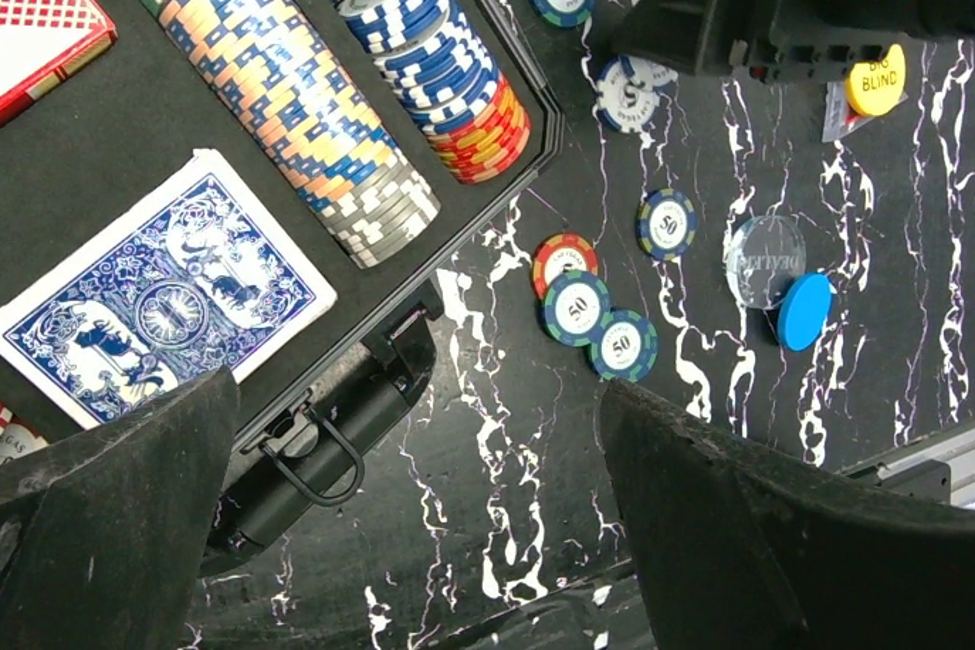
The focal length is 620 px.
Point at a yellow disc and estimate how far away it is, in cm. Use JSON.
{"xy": [874, 83], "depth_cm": 37.2}
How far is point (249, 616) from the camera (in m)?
0.282
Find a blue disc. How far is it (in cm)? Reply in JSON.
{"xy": [808, 295], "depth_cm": 37.9}
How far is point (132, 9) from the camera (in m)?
0.188
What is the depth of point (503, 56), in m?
0.240
